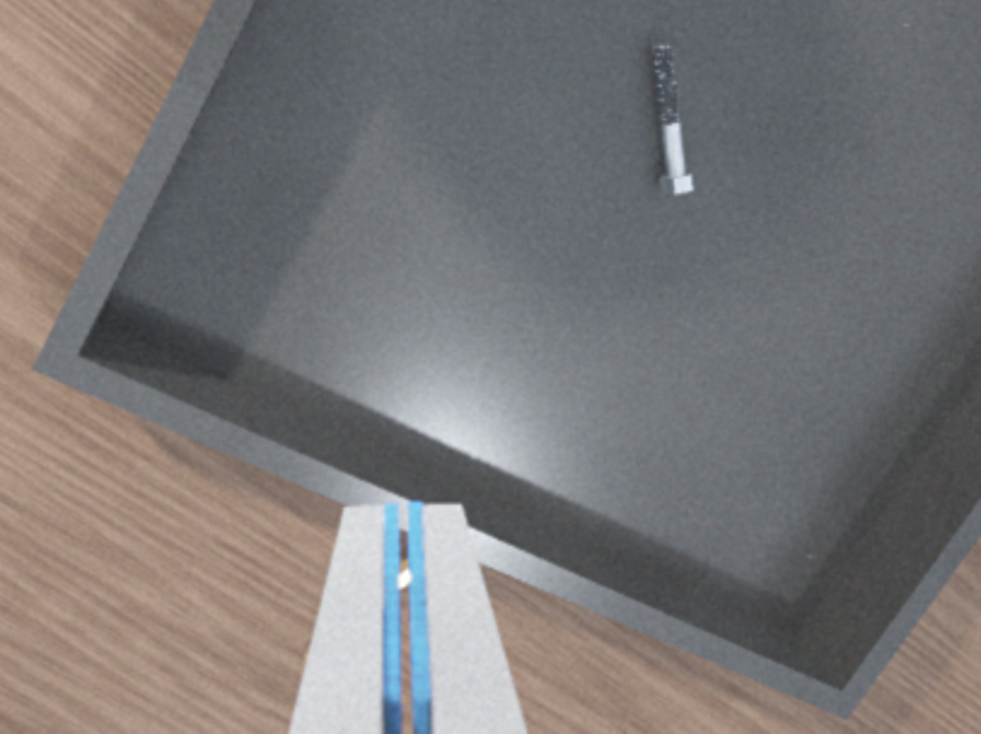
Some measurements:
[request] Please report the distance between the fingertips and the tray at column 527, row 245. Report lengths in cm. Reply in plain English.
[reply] The tray is 10.1 centimetres away.
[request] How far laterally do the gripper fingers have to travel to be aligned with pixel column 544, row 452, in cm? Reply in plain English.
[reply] Looks like 3.4 centimetres right.
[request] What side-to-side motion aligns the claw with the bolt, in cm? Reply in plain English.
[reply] Best guess: 5.6 centimetres right.
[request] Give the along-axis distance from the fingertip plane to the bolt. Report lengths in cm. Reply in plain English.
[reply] That'd be 9.9 centimetres.
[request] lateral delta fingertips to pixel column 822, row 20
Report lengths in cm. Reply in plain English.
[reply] Around 8.9 centimetres right.
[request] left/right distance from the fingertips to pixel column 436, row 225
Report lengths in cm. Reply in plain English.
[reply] Should be 0.8 centimetres right.
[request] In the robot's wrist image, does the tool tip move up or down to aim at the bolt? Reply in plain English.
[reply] Shift up.
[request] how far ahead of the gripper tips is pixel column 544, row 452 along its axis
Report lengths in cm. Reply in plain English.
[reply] 9.1 centimetres more.
